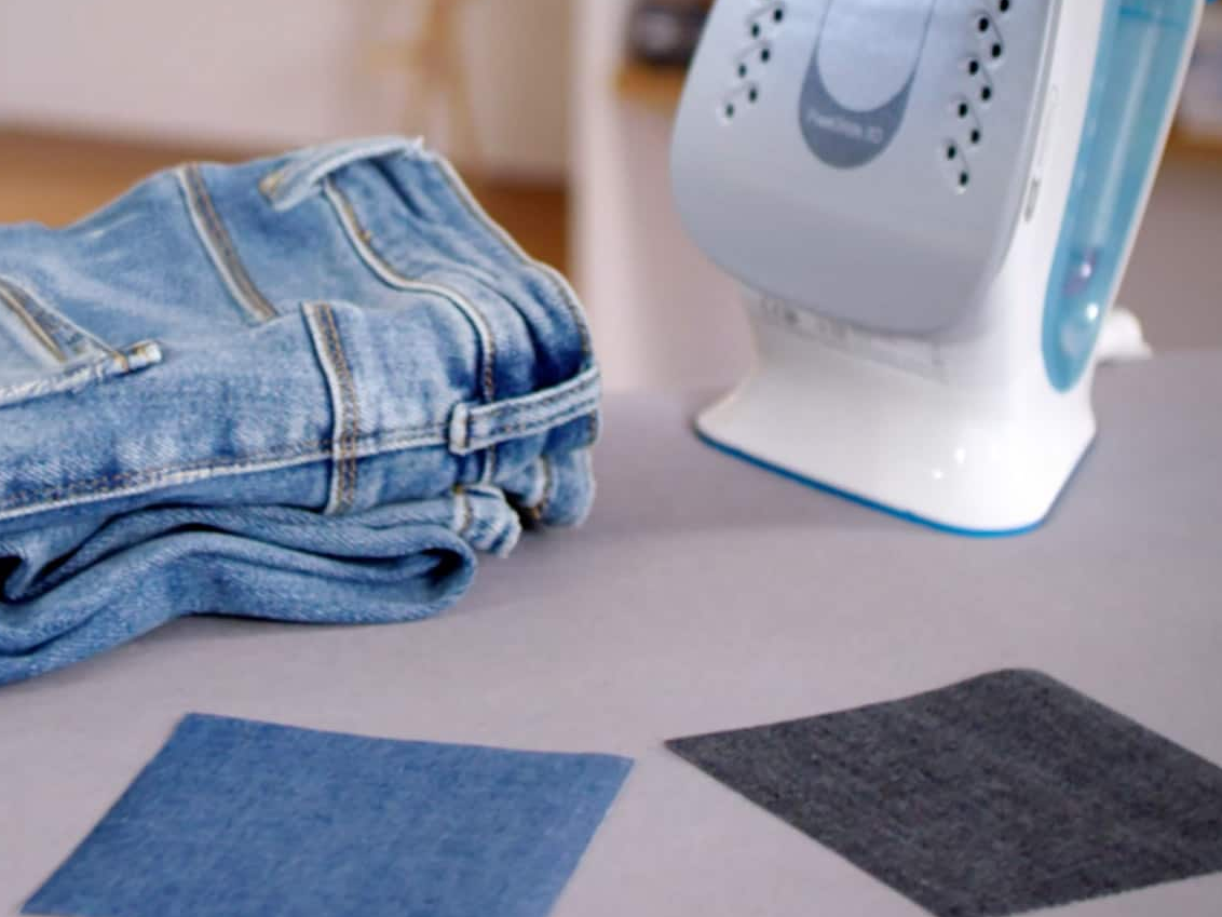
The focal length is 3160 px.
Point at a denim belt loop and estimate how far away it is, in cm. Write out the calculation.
Location: (523, 413)
Edge pixels: (450, 436), (599, 388)
Size in pixels = √((599 − 450)² + (436 − 388)²) = 157 px
Real size ≈ 4.3 cm
Distance from the camera = focal length × real size ÷ size in pixels = 3160 × 4.3 ÷ 157 = 86.5 cm
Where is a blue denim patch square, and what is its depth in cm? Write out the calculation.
Location: (341, 840)
Edge pixels: (80, 846), (597, 826)
Size in pixels = √((597 − 80)² + (846 − 826)²) = 517 px
Real size ≈ 12.8 cm
Distance from the camera = focal length × real size ÷ size in pixels = 3160 × 12.8 ÷ 517 = 78.2 cm
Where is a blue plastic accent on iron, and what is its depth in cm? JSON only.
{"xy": [1124, 59], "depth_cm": 93.8}
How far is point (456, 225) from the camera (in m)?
0.92
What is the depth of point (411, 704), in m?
0.83
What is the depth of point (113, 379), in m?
0.85
